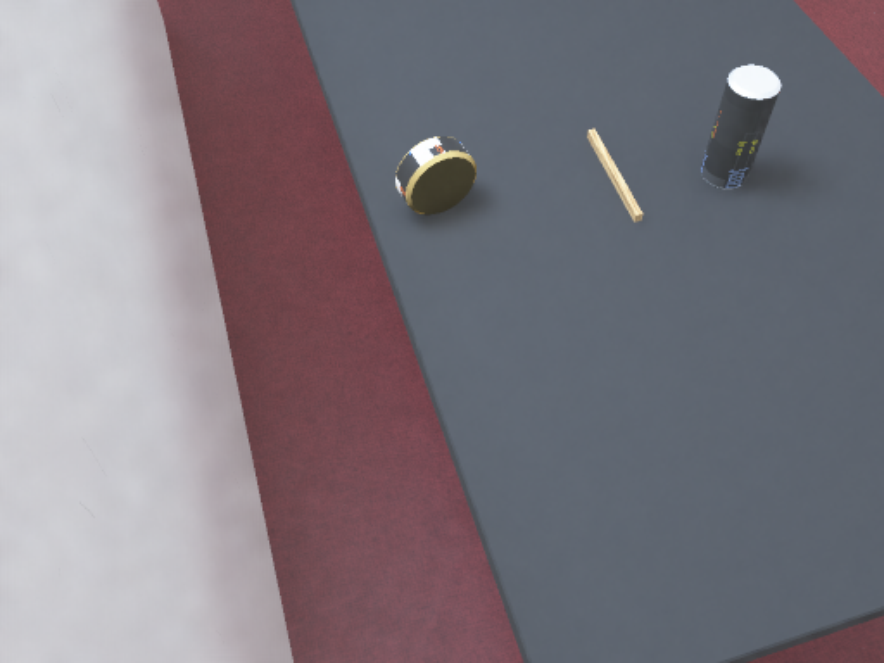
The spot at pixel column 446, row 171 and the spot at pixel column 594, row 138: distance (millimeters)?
210
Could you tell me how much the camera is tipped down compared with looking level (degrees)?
54
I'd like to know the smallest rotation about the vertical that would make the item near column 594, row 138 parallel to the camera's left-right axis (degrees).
74
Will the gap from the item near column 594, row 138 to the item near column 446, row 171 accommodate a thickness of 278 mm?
no
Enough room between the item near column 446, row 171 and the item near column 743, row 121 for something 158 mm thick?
yes
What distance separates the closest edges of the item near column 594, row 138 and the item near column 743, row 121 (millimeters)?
91
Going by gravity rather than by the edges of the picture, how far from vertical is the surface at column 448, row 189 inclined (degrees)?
0
